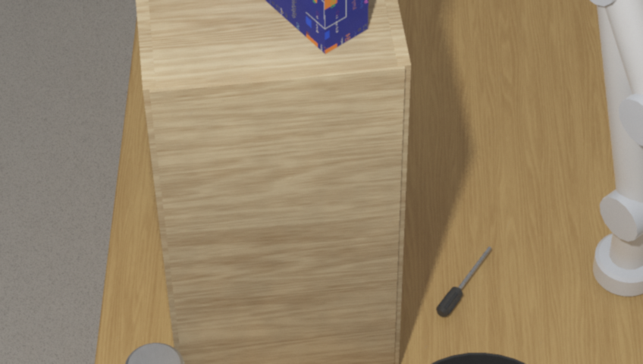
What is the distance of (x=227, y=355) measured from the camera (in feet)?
6.856

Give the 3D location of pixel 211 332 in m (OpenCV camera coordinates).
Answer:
(-0.122, 0.168, 2.052)

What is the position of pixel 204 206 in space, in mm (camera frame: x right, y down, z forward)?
(-120, 25, 1883)

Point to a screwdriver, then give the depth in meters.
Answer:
[457, 291], 2.217 meters

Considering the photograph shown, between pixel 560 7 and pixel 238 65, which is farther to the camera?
pixel 560 7

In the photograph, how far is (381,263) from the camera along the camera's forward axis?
1.992 meters

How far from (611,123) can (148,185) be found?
61.8cm

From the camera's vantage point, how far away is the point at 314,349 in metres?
2.101

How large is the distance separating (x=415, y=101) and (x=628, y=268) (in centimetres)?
39.4

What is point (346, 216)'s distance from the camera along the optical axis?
6.310ft

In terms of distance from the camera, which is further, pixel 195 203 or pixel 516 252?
pixel 516 252

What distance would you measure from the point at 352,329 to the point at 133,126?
498 mm

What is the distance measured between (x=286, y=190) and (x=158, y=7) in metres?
0.228

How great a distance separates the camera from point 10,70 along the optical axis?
3361 millimetres

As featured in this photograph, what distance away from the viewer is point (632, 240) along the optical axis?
217.0 centimetres

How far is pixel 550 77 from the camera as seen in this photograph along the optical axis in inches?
97.02

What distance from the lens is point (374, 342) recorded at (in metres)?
2.105

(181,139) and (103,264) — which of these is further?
(103,264)
